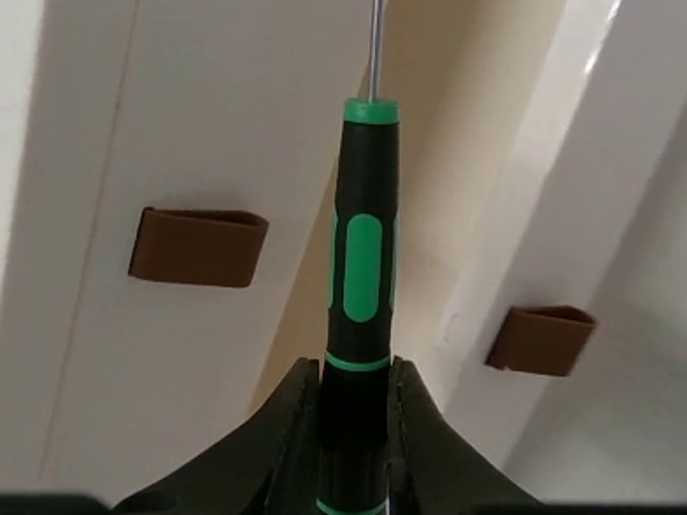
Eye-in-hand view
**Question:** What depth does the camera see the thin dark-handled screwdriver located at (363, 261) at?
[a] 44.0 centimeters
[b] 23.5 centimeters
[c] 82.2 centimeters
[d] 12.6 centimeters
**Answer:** d

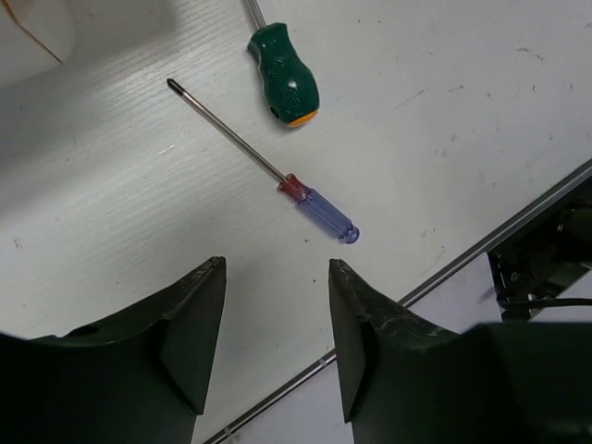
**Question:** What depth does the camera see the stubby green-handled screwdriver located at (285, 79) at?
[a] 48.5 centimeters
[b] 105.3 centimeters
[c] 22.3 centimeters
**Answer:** c

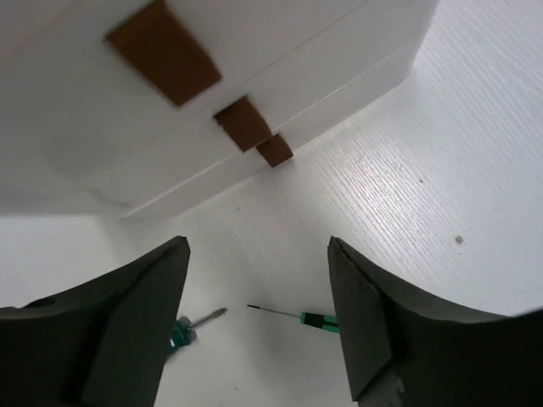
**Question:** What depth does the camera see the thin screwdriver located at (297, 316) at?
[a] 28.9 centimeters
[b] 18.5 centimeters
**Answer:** a

